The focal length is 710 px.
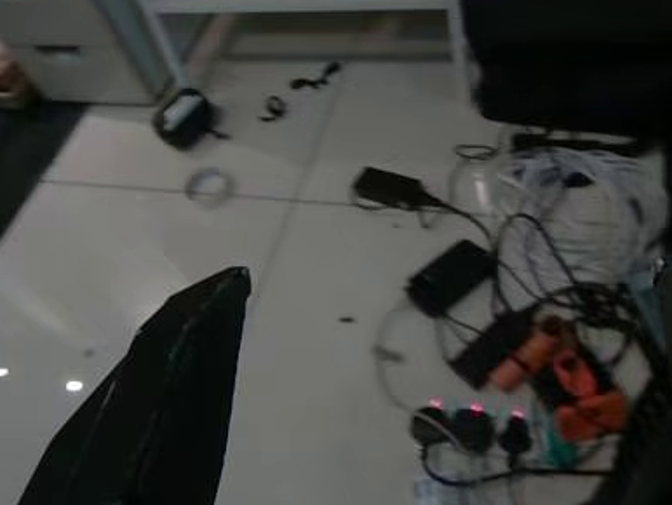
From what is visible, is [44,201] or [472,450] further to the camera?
[44,201]

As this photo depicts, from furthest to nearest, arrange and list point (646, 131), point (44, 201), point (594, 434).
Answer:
point (44, 201) > point (646, 131) > point (594, 434)

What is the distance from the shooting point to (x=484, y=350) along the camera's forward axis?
91.0 centimetres

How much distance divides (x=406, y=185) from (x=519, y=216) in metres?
0.179

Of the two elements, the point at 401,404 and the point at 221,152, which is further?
the point at 221,152

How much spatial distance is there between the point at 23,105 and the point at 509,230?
0.973 m

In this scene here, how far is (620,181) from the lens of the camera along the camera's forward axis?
0.994 metres

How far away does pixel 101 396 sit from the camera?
0.084m

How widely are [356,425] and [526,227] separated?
1.176 feet

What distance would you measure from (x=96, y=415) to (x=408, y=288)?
3.003ft

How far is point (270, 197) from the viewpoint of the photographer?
1.156 metres

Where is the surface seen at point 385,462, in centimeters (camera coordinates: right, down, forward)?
(6.2, 25.4, 88.7)

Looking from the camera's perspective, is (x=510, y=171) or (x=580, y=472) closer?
(x=580, y=472)

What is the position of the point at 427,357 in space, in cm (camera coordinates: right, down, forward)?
(12.1, 13.7, 94.3)

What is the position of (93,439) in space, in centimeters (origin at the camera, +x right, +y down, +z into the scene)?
(-2.4, 1.9, 7.5)

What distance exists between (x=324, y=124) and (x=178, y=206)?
0.911ft

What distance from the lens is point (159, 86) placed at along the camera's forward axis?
1338 mm

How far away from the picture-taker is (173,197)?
1210mm

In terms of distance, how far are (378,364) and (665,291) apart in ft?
2.823

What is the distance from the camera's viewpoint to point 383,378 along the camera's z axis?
943 mm

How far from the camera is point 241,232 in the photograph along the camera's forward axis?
1133 millimetres

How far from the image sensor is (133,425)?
0.076m

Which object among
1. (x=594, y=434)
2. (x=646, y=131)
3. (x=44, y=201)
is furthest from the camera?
(x=44, y=201)
